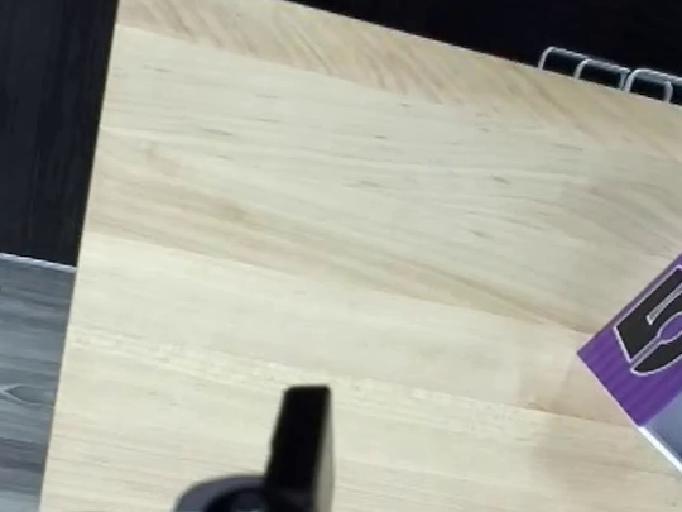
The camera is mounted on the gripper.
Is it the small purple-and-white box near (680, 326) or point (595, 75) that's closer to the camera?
the small purple-and-white box near (680, 326)
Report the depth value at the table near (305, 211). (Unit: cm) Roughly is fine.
around 40 centimeters
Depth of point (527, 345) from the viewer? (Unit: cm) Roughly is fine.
around 42 centimeters
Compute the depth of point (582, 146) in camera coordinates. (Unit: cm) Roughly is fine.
around 40 centimeters
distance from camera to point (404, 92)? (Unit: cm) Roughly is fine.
around 39 centimeters
